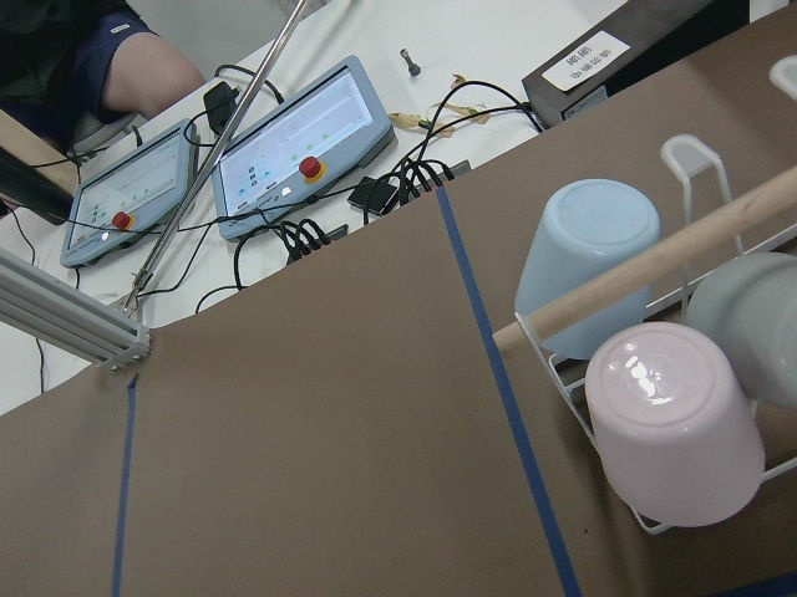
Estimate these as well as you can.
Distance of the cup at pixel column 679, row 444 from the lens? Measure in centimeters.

22.3 centimeters

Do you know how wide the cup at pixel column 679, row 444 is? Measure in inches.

2.5 inches

